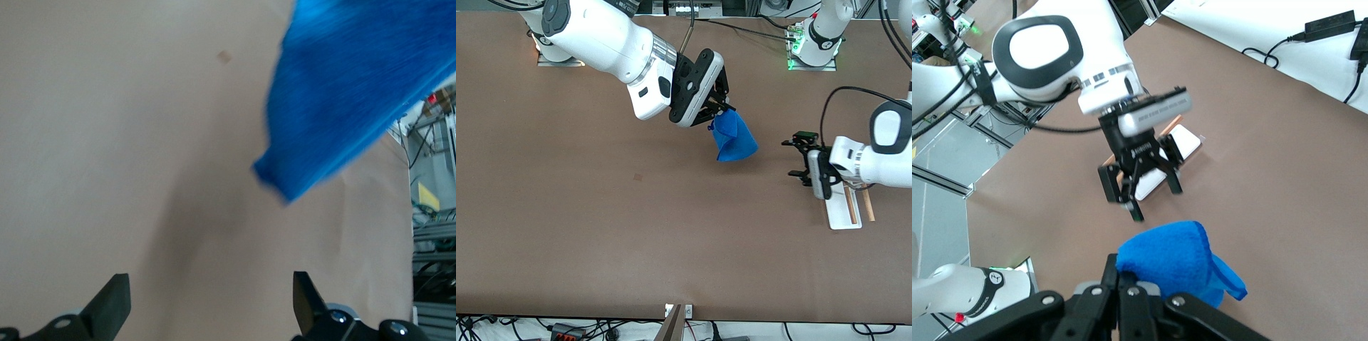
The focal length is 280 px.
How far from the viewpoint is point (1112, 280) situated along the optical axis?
13.1 cm

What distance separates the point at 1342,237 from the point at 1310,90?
1.212 ft

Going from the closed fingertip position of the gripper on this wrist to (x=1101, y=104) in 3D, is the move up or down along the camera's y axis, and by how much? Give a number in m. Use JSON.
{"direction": "up", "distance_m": 0.152}

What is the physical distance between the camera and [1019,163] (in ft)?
3.831

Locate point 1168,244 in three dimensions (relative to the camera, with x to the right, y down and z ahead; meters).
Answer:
(0.015, 0.040, 0.152)

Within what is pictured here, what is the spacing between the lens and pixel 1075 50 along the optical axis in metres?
0.347

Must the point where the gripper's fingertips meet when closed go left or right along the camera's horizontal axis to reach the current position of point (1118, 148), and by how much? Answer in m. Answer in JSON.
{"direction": "left", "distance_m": 0.025}

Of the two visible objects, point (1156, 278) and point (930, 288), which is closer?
point (1156, 278)

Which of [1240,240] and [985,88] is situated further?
[1240,240]

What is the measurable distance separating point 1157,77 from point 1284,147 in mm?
520

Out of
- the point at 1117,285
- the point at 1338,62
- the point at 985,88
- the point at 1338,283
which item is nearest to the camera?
the point at 1117,285

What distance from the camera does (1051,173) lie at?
103.0cm

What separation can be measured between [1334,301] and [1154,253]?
502mm

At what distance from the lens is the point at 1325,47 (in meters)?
0.711

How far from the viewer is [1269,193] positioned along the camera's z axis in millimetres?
614

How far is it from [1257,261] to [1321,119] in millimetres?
360

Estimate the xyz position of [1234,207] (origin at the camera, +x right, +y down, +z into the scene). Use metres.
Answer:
(0.215, 0.083, 0.638)

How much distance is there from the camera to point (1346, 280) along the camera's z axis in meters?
0.483

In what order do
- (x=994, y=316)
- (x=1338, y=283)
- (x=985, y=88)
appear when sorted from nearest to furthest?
(x=994, y=316), (x=985, y=88), (x=1338, y=283)

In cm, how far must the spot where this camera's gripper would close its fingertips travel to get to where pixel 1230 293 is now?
7.8

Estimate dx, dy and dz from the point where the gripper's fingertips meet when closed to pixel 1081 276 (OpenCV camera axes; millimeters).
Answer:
(-154, 231, 593)

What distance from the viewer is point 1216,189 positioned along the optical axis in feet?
2.234

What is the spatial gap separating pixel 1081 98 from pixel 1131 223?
1.473 ft

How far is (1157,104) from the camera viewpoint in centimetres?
38.1

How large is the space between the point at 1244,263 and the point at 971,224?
1079mm

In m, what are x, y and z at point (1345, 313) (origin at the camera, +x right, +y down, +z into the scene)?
(0.345, 0.241, 0.465)
